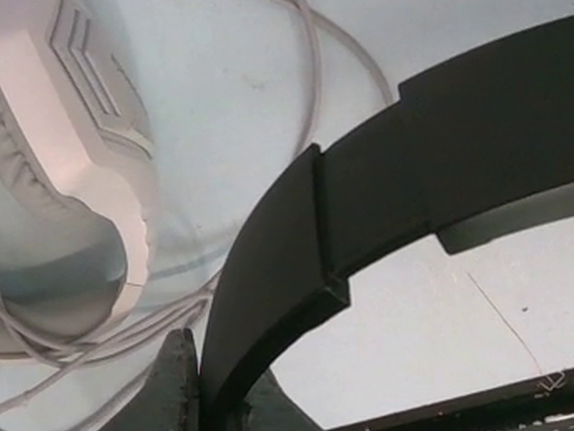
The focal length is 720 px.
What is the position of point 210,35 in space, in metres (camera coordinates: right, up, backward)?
(-0.039, 0.088, -0.357)

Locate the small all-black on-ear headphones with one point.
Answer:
(549, 107)

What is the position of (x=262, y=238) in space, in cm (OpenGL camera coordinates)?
(-0.4, -0.3, -9.5)

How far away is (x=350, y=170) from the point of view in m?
0.087

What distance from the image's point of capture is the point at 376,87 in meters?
0.362

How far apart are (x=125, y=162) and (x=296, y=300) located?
23.4cm

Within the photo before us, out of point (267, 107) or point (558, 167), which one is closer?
point (558, 167)

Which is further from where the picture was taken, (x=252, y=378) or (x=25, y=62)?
(x=25, y=62)

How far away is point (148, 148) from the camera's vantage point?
33.2 centimetres

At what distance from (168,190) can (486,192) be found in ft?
1.056

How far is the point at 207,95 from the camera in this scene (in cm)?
36.6

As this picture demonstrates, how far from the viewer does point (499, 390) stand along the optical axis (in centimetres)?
41.3

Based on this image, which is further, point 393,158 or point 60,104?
point 60,104

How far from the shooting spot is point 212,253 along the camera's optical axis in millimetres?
392

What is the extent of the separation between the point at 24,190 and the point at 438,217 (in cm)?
24.8

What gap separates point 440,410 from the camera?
41.8 centimetres

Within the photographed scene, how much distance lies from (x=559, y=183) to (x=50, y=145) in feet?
0.792

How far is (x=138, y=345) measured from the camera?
0.406 meters
